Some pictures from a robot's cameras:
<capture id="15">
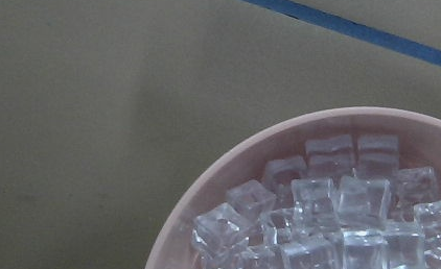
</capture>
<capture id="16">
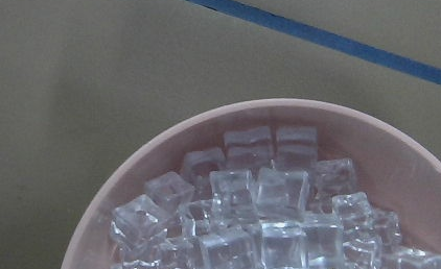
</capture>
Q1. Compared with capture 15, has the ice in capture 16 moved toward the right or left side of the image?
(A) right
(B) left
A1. B

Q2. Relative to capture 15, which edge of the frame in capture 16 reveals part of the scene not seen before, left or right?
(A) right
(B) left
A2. A

